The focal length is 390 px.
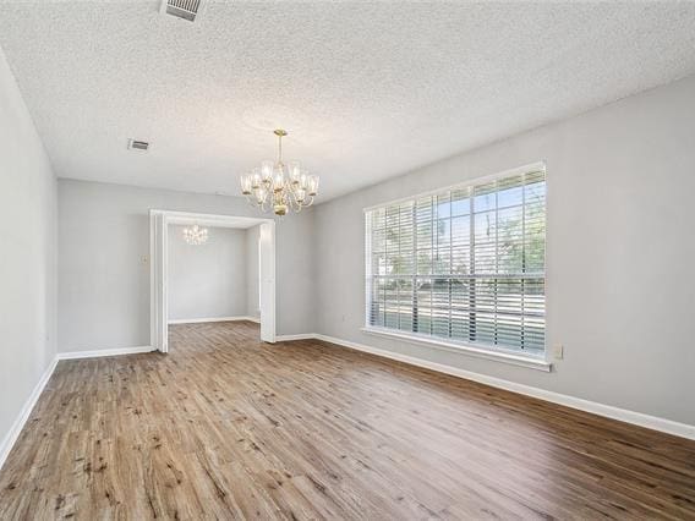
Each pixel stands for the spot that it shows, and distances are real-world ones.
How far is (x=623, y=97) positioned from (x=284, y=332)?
5911 millimetres

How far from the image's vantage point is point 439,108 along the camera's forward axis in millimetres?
3364

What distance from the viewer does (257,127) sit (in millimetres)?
3678

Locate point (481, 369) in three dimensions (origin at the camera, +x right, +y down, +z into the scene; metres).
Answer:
(1.46, 1.20, 4.30)

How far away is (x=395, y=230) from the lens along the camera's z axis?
574 cm

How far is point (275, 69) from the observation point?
8.73 ft

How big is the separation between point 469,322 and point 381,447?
89.2 inches

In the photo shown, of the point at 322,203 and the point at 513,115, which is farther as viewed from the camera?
the point at 322,203

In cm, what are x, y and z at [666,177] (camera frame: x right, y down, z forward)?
(240, -62, 302)

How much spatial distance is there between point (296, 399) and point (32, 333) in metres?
2.57

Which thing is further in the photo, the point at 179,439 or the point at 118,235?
the point at 118,235

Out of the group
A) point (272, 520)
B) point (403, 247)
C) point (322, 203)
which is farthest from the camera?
point (322, 203)

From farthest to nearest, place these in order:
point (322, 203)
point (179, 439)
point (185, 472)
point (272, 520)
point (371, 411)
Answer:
point (322, 203)
point (371, 411)
point (179, 439)
point (185, 472)
point (272, 520)

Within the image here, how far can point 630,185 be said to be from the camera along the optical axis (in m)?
3.21

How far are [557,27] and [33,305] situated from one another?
188 inches

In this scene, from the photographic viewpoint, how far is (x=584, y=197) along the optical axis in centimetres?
350

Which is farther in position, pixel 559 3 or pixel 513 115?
pixel 513 115

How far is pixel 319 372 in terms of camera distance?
4806 millimetres

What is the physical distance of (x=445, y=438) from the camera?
284cm

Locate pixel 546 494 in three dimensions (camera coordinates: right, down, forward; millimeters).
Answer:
(1059, 1252, 2116)

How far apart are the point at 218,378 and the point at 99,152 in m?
2.98

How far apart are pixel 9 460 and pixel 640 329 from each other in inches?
181

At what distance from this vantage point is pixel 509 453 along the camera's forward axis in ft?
8.55
